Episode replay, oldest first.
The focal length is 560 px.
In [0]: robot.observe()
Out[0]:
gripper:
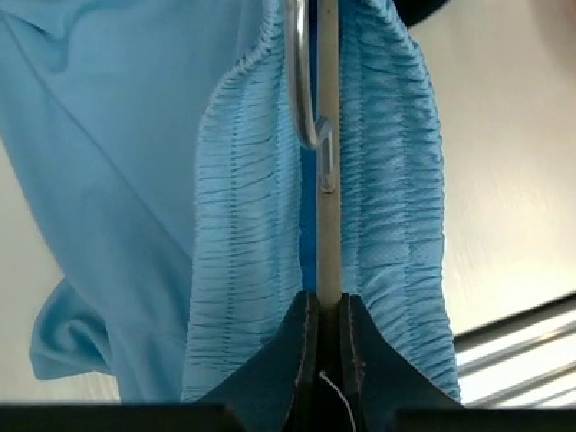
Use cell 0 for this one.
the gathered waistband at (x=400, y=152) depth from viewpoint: 16.3 centimeters
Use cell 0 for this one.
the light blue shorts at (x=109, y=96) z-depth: 39.6 centimeters
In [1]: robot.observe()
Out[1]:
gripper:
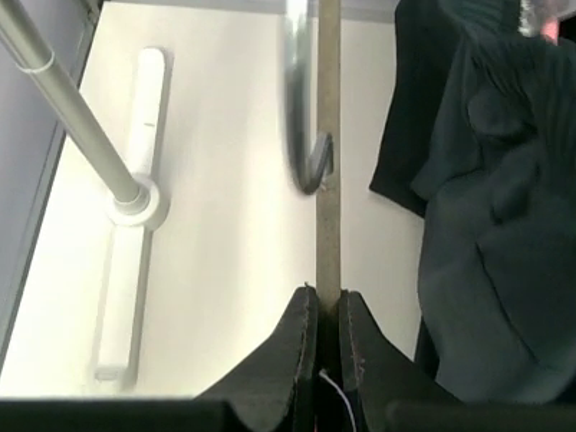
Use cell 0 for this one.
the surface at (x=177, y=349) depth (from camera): 38.7 centimeters
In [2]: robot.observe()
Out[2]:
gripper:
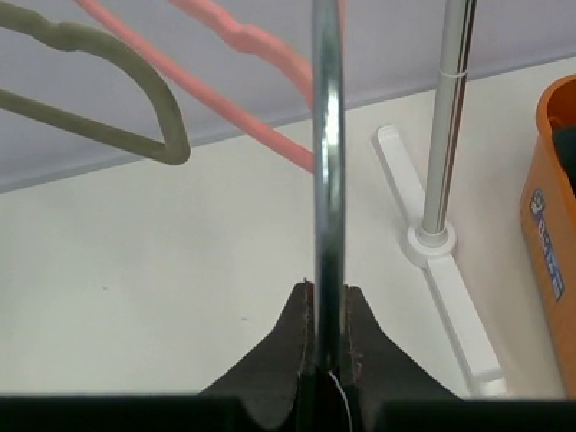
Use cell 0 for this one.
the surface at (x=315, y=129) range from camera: 14.5 centimeters
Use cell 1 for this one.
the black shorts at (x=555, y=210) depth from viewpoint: 16.4 centimeters
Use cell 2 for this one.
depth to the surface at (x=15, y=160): 74.2 centimeters
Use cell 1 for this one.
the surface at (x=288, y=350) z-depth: 9.6 centimeters
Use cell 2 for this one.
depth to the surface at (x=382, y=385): 8.1 centimeters
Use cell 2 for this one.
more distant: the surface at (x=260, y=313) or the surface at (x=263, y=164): the surface at (x=263, y=164)
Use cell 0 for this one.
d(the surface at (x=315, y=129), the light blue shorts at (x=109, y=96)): 28.7 centimeters
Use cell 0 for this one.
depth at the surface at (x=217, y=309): 17.4 centimeters
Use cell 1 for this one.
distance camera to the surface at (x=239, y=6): 69.1 centimeters
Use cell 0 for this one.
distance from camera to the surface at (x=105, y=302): 38.6 centimeters
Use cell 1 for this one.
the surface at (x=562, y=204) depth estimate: 16.0 centimeters
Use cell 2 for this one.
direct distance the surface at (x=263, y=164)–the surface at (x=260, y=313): 21.8 centimeters
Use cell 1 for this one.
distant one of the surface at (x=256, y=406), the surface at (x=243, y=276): the surface at (x=243, y=276)
